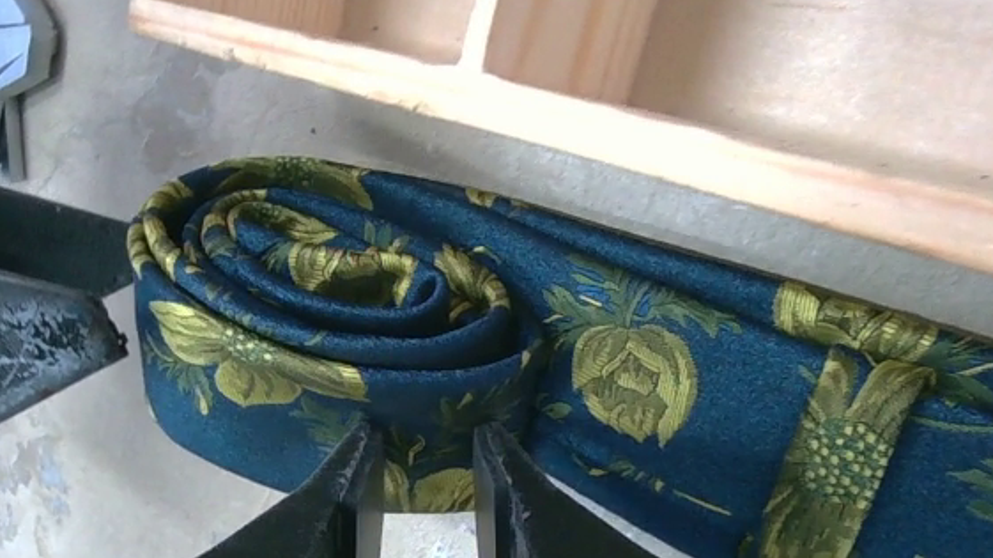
In this picture, the wooden tray seen at (892, 78) is left of the gripper or right?
Right.
